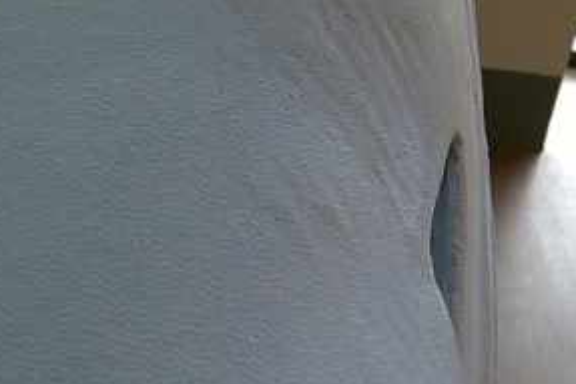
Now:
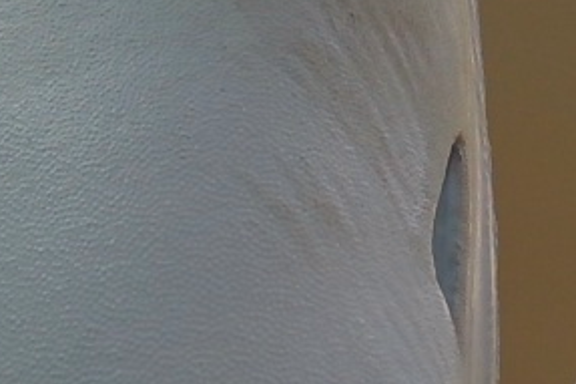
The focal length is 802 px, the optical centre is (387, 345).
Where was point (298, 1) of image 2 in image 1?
moved
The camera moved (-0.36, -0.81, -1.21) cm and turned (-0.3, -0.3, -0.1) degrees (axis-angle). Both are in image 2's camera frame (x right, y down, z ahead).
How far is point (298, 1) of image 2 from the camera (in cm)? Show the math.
Match in image 1: it moved, so can't triangulate
Depth by eye: about 7.8 cm
